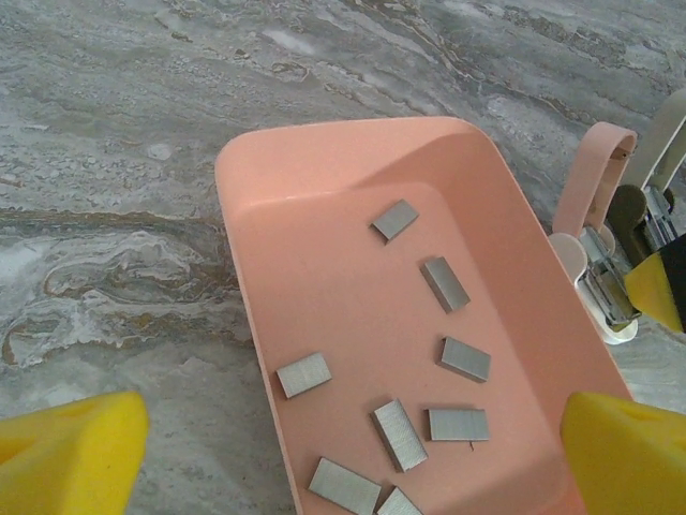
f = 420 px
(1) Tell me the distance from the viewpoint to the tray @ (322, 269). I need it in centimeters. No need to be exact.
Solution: 20 cm
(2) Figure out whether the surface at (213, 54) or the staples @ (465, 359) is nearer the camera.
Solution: The staples @ (465, 359)
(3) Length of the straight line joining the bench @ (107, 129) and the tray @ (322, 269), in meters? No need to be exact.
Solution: 0.12 m
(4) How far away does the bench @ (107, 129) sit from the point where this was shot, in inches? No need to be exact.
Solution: 8 in
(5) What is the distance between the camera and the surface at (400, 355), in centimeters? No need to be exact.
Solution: 19 cm
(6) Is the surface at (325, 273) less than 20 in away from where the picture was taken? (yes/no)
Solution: Yes
